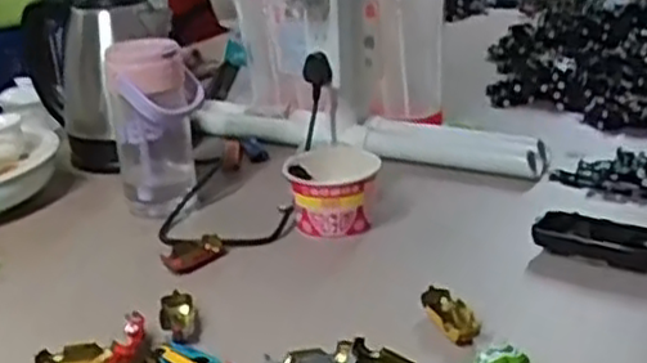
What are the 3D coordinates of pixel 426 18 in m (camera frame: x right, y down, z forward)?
(0.127, -0.202, 1.086)

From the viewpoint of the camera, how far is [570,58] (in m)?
1.02

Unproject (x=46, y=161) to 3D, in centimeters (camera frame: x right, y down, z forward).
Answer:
(-32.2, -2.3, 100.3)

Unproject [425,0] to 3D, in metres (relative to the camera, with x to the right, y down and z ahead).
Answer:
(0.124, -0.220, 1.067)

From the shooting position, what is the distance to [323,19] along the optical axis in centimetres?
98.7

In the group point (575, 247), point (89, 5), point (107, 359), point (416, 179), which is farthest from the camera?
point (89, 5)

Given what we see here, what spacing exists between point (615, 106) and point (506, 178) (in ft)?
0.50

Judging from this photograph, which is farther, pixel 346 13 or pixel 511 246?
pixel 346 13

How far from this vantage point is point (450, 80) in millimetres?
1129

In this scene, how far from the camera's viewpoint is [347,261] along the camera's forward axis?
84.3cm

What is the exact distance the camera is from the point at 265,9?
112.9cm

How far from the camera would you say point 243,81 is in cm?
126.3

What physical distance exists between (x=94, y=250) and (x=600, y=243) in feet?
1.59

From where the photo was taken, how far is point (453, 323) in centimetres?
70.1

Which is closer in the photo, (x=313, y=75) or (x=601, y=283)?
(x=601, y=283)

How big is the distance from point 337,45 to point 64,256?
39.0 centimetres

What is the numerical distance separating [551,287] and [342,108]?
37.0cm

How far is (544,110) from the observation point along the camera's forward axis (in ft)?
3.33

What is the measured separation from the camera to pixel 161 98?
0.86 m

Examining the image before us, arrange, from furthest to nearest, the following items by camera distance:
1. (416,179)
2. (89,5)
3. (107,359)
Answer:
(89,5) > (416,179) > (107,359)

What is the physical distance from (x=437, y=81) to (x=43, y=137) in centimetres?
49.5

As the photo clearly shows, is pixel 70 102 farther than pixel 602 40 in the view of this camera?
Yes

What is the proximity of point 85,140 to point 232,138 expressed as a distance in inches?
7.32
